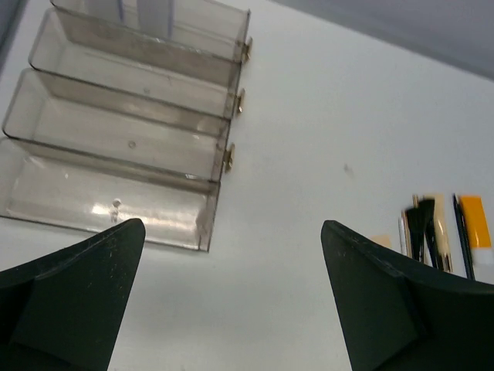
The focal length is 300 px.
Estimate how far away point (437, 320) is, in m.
0.061
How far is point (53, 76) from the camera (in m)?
0.331
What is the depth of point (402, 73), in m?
0.536
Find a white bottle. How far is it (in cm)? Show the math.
Position in the image: (155, 13)
Edges: (139, 19), (173, 19)
Apparent size = 173 - 139 = 34 px
Physical size ~ 4.3 cm
Depth = focal length * physical size / apparent size = 300 * 4.3 / 34 = 37.9 cm
